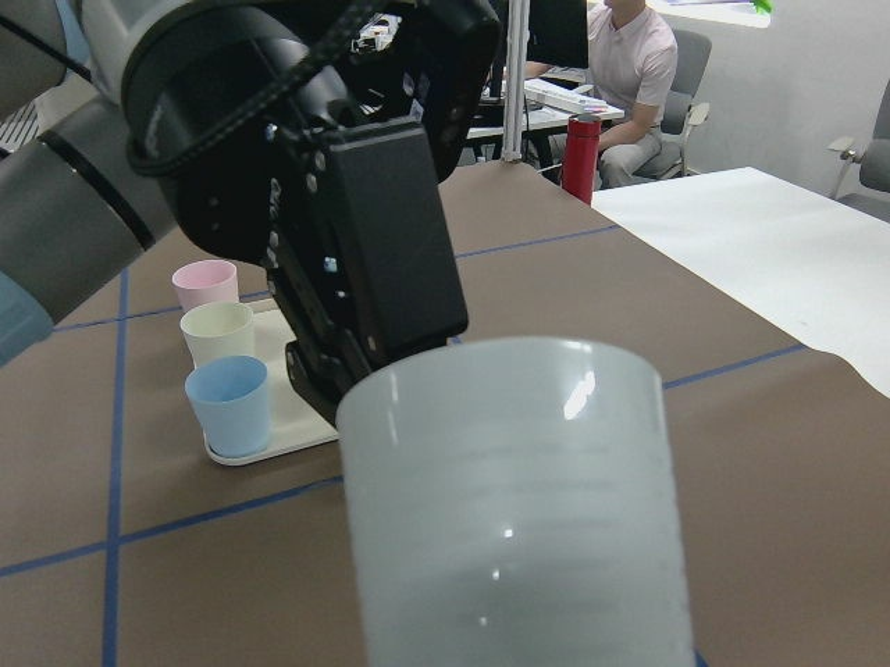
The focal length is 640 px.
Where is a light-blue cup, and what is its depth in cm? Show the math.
Pixel: (227, 389)
Endpoints: (225, 358), (232, 458)
Apparent size = √((232 - 225)² + (458 - 358)²) = 100 px
True size ≈ 9.9 cm
Distance from the camera = focal length · true size / apparent size = 640 · 9.9 / 100 = 63.4 cm
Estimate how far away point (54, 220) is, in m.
0.313
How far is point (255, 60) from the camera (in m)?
0.232
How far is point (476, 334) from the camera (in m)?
0.838
